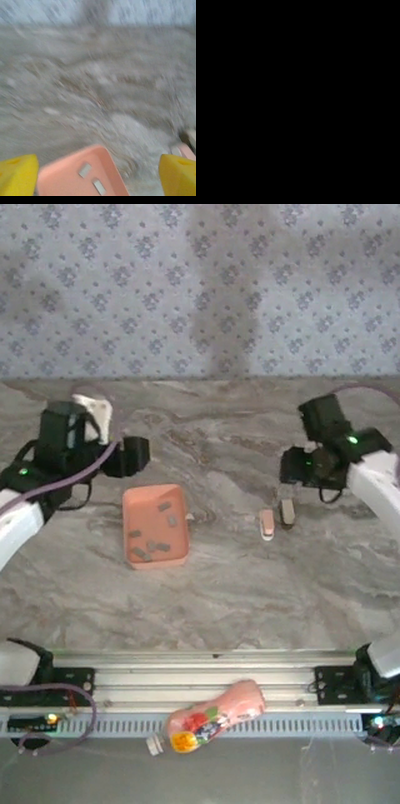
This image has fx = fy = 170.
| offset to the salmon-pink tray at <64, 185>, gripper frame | 0.059 m left / 0.190 m down / 0.130 m forward. |
